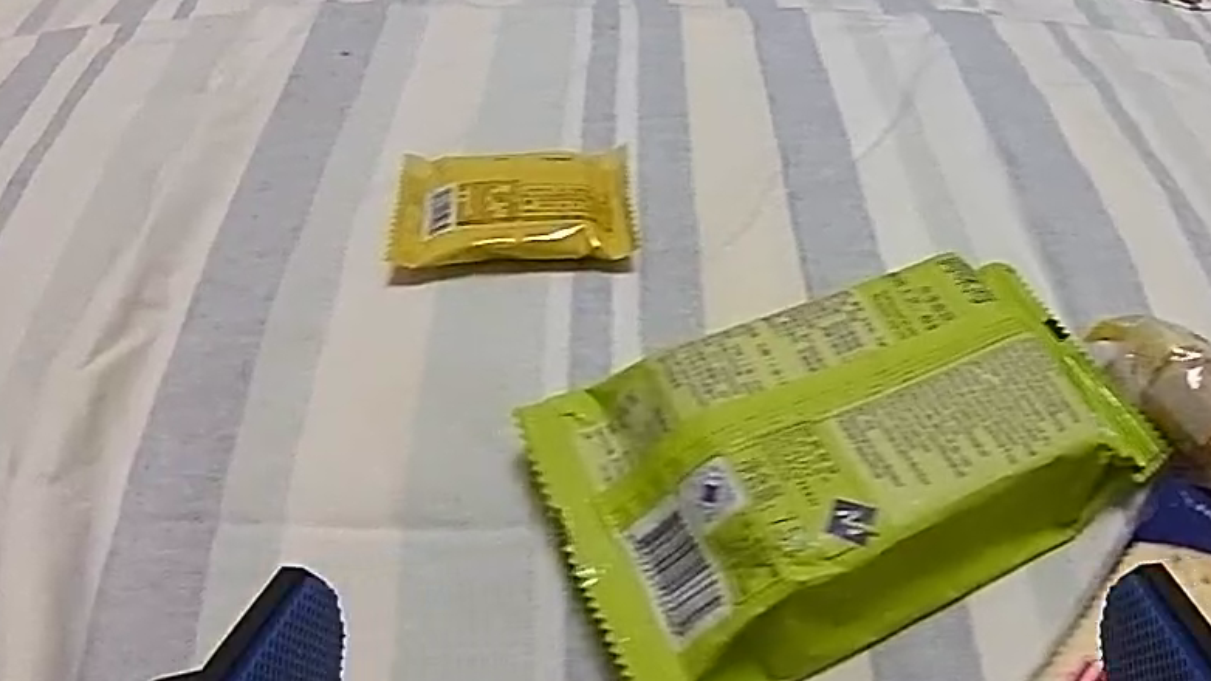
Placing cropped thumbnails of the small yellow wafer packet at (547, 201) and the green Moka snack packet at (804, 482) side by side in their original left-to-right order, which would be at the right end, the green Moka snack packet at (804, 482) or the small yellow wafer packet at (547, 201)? the green Moka snack packet
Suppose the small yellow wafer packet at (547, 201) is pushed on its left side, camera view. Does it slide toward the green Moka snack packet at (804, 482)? yes
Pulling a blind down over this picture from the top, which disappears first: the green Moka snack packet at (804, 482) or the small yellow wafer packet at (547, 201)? the small yellow wafer packet
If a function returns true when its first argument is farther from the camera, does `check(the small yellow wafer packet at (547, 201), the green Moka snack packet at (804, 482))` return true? yes
